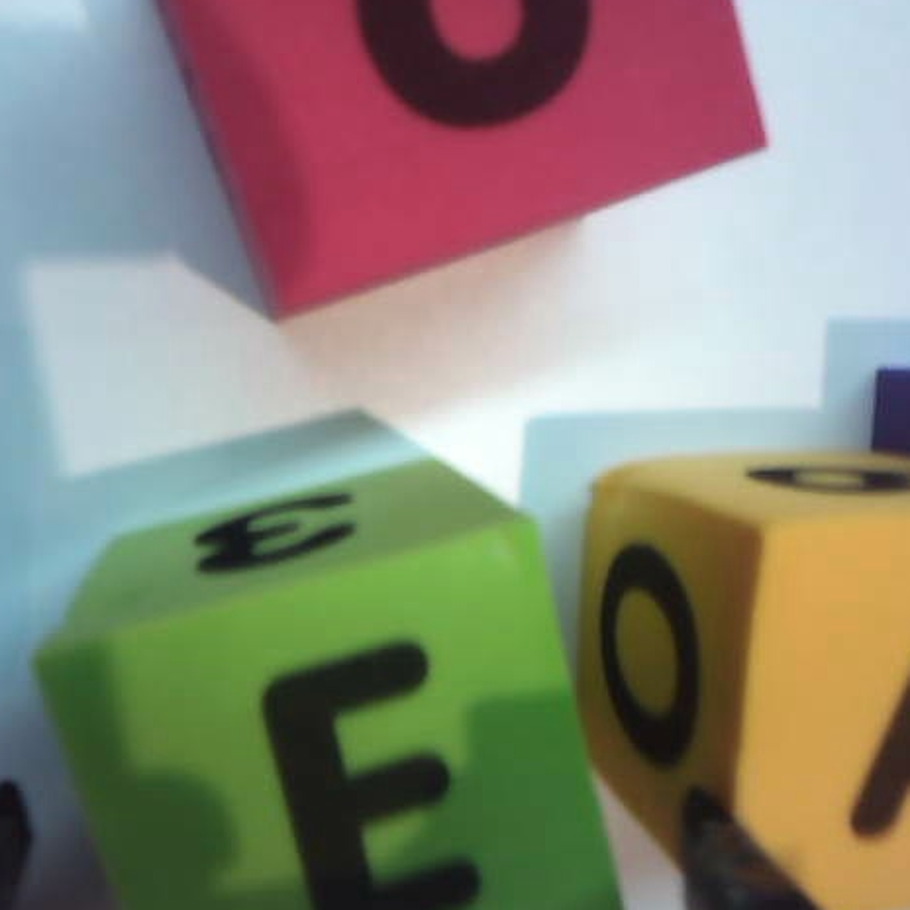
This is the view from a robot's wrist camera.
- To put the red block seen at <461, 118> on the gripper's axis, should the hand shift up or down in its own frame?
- Up.
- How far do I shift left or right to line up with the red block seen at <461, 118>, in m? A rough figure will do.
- Right: 0.01 m.
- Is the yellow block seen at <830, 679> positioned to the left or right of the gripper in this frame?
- Right.
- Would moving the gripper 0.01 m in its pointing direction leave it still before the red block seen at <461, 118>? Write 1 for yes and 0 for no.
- 1
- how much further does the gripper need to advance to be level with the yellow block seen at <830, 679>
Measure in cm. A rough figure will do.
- 1 cm.
